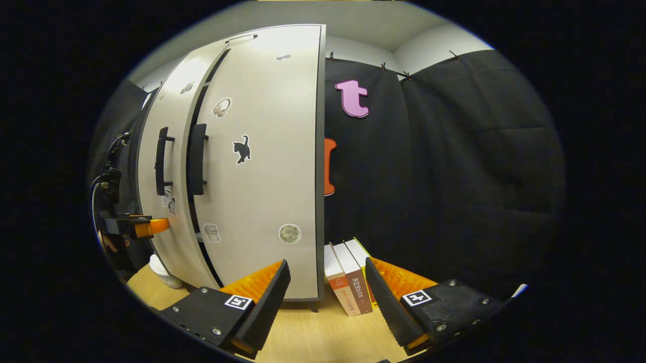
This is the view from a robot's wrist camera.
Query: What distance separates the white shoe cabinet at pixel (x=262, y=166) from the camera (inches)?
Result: approx. 10.8 inches
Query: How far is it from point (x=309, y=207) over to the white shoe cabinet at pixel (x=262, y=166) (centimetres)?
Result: approx. 12.3 centimetres
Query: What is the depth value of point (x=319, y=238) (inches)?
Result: approx. 12.3 inches
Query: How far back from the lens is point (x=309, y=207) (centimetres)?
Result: approx. 30.0 centimetres
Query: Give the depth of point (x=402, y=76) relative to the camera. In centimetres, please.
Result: approx. 85.1 centimetres
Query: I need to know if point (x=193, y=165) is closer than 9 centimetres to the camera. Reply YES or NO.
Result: NO
